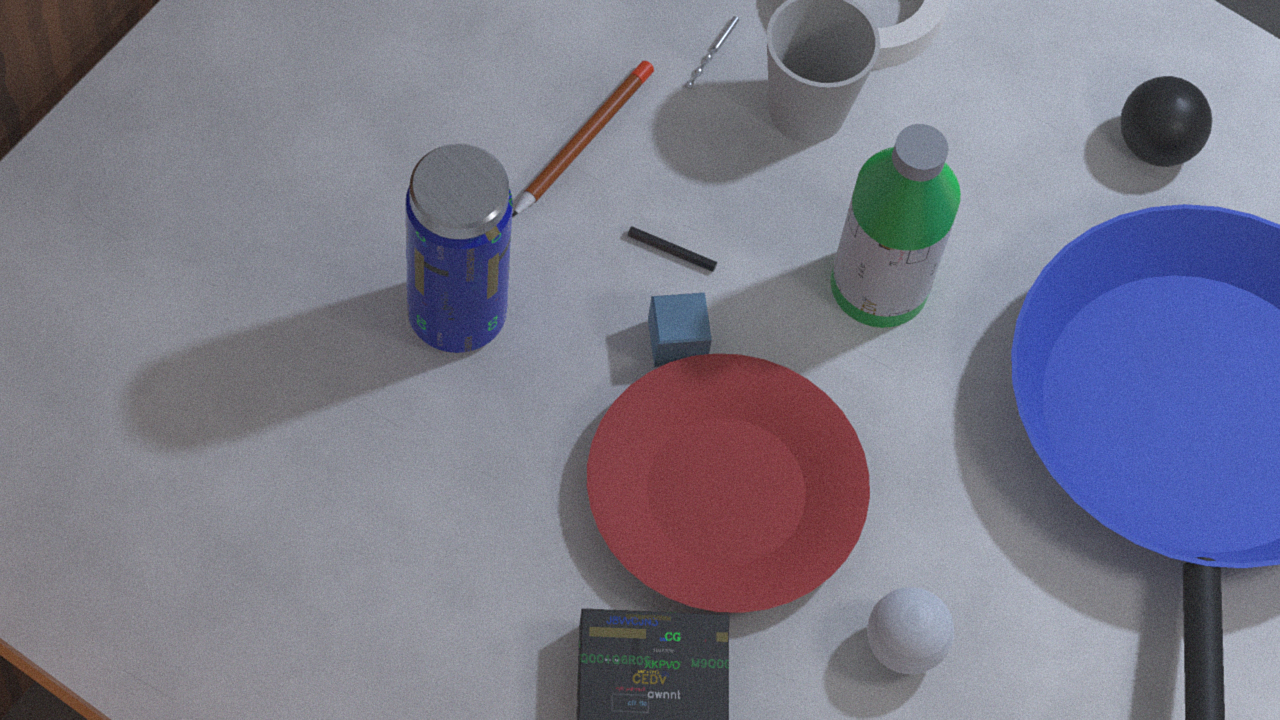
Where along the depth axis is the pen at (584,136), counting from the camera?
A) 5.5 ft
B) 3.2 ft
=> A)
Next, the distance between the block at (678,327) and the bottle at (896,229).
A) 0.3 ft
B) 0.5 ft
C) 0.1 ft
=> B)
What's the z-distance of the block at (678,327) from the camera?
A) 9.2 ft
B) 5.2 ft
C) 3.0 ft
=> B)
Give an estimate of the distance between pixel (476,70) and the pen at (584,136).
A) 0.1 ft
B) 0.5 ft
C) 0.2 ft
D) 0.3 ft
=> D)
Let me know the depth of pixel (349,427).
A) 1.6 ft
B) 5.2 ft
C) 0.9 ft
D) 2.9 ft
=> B)
